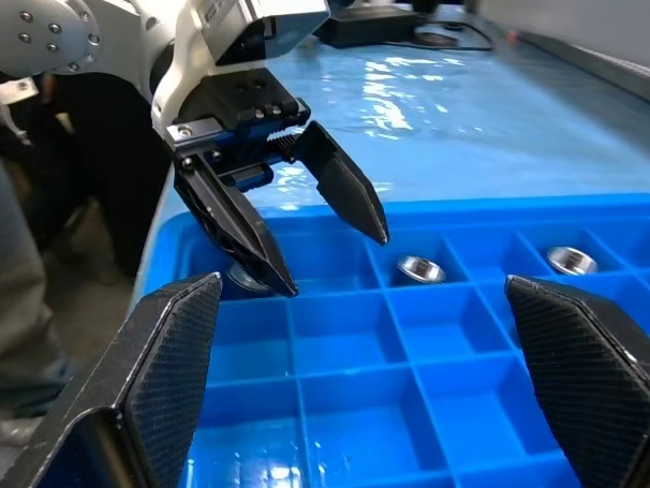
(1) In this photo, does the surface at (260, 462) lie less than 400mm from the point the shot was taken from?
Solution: Yes.
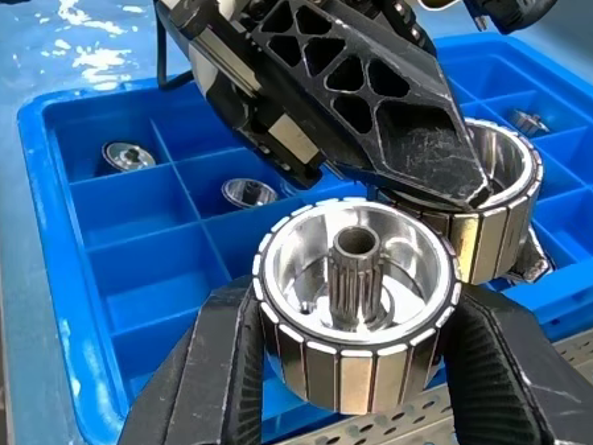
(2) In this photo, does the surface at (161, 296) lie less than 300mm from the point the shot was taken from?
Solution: Yes.
